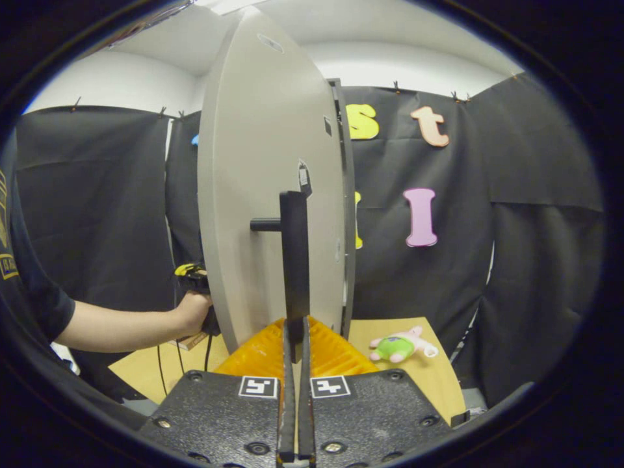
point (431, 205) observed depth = 86 cm
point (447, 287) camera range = 90 cm
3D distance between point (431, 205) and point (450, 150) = 35 cm
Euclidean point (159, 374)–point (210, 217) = 72 cm
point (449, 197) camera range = 84 cm
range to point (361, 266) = 93 cm
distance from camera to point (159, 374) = 37 cm
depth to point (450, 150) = 79 cm
